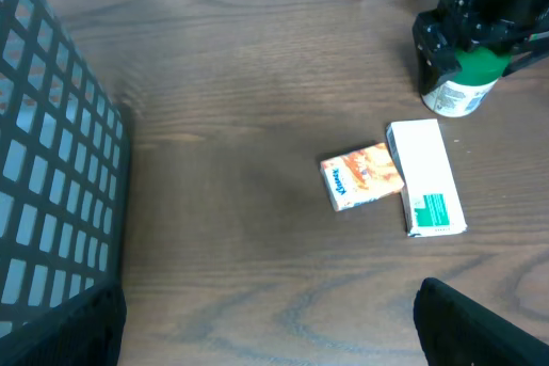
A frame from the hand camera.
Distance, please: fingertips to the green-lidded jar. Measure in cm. 36.5 cm
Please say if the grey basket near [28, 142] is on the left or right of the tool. Left
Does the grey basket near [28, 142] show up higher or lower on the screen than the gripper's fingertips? Higher
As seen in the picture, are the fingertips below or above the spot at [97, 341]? Above
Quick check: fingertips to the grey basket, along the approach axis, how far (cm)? 15.2 cm
